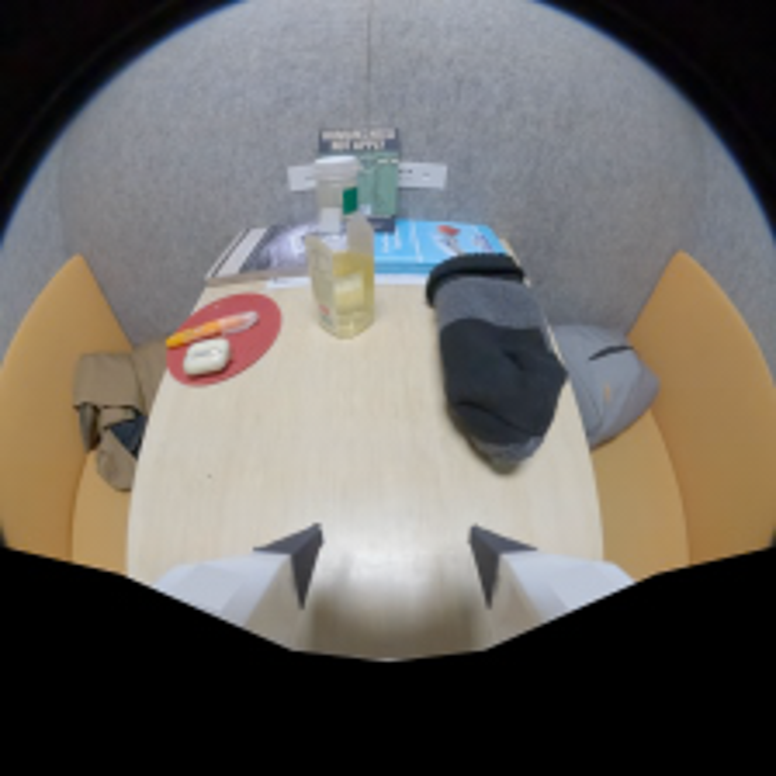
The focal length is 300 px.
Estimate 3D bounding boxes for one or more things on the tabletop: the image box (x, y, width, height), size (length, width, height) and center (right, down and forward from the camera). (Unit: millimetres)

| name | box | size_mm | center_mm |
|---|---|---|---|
| black and gray sock | [426, 253, 139, 215] | [247, 120, 74] | [109, -42, 295] |

